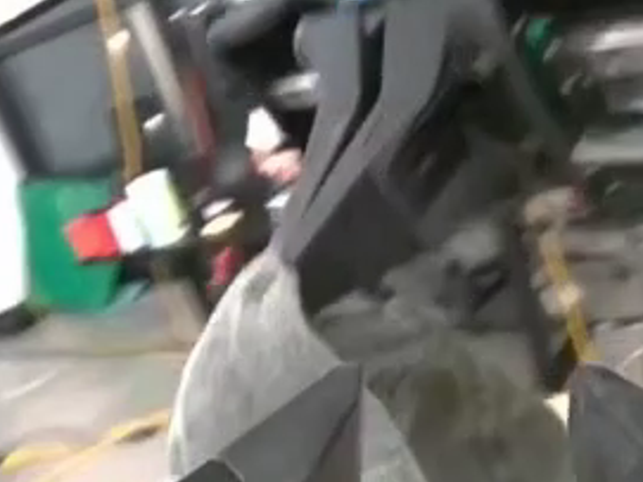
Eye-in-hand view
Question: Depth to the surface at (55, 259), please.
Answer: 4.83m from the camera.

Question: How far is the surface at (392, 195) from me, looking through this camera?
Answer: Around 0.18m.

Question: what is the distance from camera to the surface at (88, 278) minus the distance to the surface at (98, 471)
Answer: Something like 1.83m.

